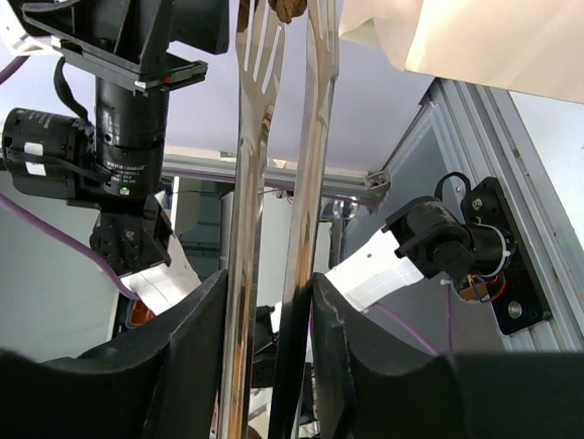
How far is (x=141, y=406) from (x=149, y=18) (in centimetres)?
25.7

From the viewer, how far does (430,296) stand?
2.089ft

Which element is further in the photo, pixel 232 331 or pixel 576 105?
pixel 576 105

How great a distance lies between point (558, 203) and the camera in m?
0.436

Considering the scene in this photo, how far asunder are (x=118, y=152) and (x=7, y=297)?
8.754 ft

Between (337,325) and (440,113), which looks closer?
(337,325)

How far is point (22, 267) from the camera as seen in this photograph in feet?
8.134

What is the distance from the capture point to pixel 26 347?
2295 millimetres

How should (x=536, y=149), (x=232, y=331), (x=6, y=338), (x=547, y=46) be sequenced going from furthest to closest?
(x=6, y=338), (x=536, y=149), (x=547, y=46), (x=232, y=331)

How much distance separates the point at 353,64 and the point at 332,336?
0.612 meters

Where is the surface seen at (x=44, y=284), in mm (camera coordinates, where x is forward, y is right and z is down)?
(2470, -1576, 416)

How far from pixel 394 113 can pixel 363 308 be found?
40.3 centimetres

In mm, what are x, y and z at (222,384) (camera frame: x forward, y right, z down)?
(125, -22, 53)

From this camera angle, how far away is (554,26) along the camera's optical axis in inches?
6.21

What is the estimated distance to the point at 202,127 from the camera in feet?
2.358

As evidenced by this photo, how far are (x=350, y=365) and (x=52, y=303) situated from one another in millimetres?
2856

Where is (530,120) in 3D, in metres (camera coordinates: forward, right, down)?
(0.483, 0.290, -0.119)

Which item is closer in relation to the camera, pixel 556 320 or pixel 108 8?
pixel 108 8

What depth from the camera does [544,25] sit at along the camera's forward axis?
0.515 feet

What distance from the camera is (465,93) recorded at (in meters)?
0.616

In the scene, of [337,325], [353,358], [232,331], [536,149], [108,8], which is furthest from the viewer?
[536,149]

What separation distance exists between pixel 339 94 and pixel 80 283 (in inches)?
95.87

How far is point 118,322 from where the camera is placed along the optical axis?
8.219 feet
